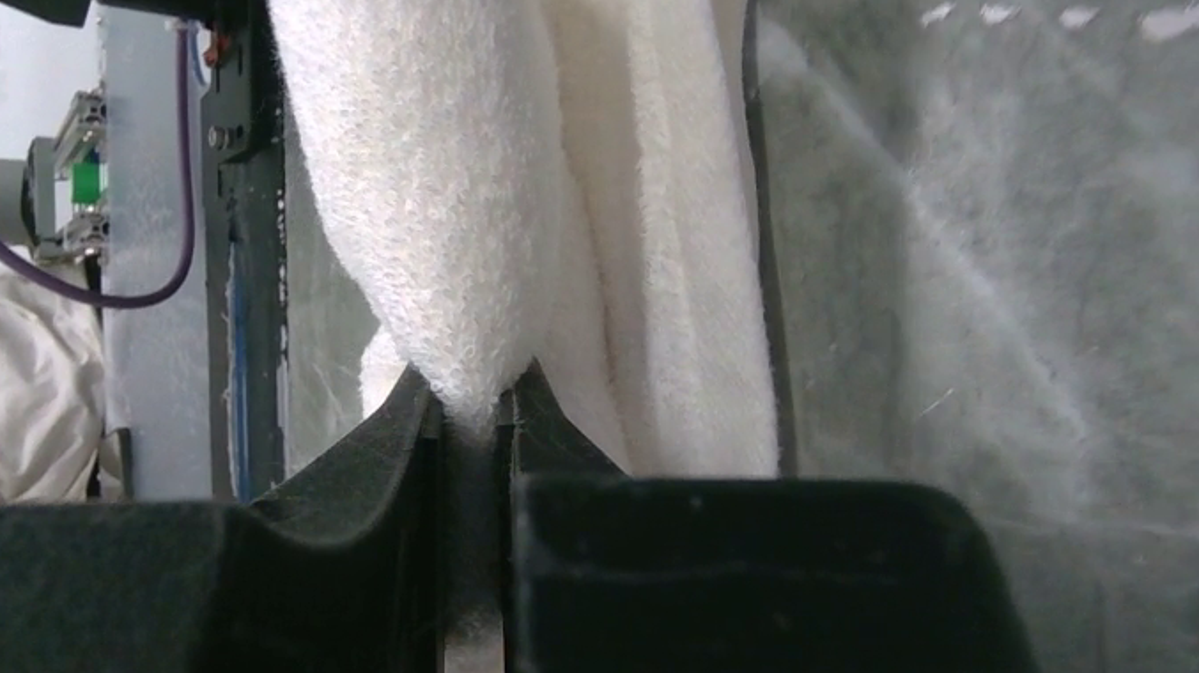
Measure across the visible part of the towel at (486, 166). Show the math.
Real size ≈ 7.9 cm
Endpoints: (311, 173), (748, 156)
Apparent size = √((748 − 311)² + (173 − 156)²) = 437 px
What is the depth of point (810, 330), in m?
0.138
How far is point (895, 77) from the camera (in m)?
0.125
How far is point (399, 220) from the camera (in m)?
0.119
